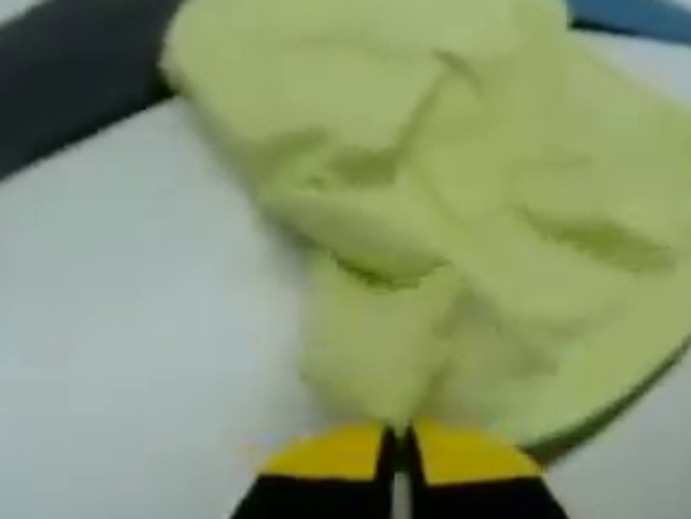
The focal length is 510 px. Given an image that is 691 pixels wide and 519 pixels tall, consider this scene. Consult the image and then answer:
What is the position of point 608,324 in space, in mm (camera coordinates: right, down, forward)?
(117, 31, 207)

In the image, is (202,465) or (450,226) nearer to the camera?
(202,465)

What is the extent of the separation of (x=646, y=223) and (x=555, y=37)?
170 millimetres

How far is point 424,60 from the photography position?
0.884 feet

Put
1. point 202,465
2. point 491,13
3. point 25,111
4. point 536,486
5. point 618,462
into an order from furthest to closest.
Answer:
1. point 491,13
2. point 25,111
3. point 618,462
4. point 202,465
5. point 536,486

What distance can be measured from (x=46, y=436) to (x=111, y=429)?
0.026 m

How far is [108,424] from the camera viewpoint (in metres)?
0.161

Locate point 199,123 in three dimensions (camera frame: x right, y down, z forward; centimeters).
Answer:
(-7.2, -6.5, 23.4)

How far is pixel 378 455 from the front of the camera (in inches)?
4.09

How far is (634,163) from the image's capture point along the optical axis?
0.267 meters

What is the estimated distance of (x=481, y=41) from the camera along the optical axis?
29.4 cm

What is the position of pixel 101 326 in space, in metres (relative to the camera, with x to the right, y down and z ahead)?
(-0.094, 0.027, 0.178)

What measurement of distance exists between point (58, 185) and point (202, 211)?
71 mm

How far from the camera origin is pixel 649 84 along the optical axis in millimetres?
334

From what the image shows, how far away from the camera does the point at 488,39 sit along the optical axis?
0.298 metres

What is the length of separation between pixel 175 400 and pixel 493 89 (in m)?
0.236

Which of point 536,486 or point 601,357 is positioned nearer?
point 536,486

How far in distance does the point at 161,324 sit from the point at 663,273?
0.238 metres

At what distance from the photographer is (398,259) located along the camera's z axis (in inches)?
7.71

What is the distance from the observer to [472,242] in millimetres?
214

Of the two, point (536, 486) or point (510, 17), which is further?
point (510, 17)

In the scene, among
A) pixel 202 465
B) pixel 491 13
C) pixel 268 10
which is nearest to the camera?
pixel 202 465

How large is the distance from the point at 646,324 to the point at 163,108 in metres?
0.259
